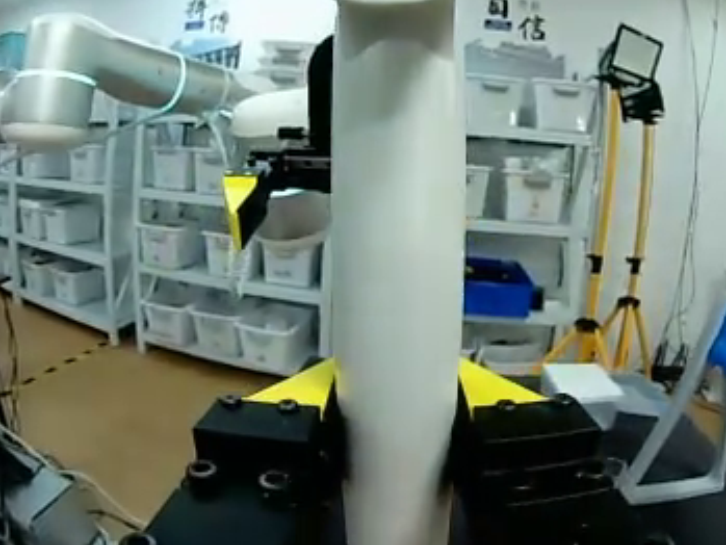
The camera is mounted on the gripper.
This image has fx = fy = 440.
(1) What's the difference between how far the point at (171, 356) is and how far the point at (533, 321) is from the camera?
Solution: 0.50 metres
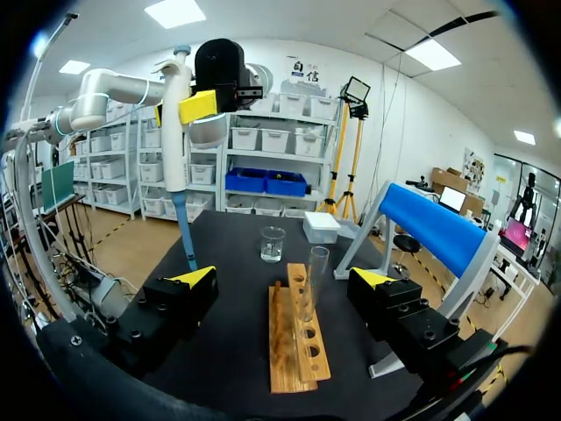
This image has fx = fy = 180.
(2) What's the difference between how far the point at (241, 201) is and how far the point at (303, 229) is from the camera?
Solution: 1.60 metres
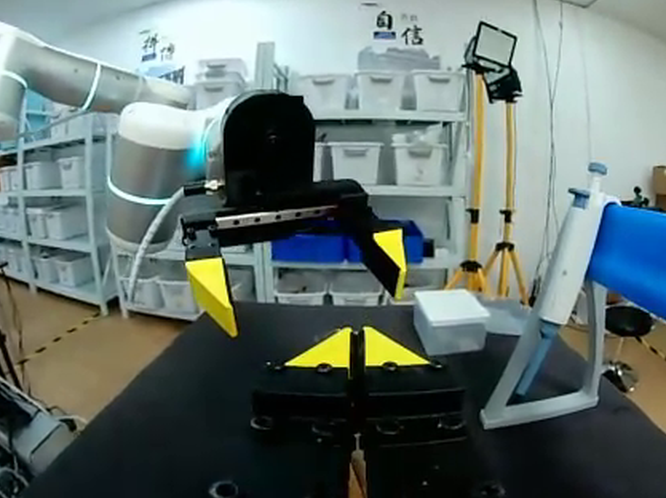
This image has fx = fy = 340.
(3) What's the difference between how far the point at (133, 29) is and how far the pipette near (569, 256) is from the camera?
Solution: 1.96 metres
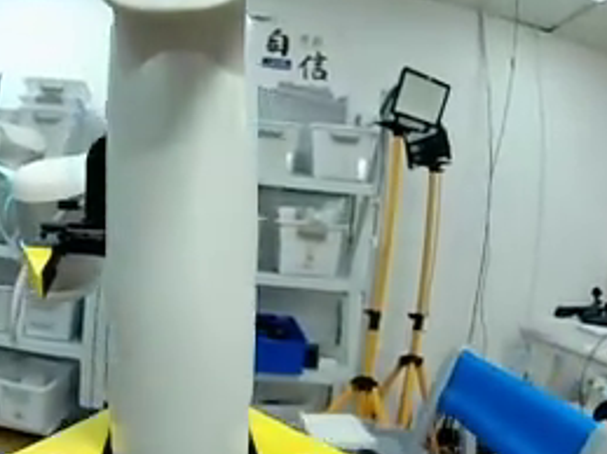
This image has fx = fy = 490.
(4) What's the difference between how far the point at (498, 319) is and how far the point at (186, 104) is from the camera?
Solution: 2.76 metres
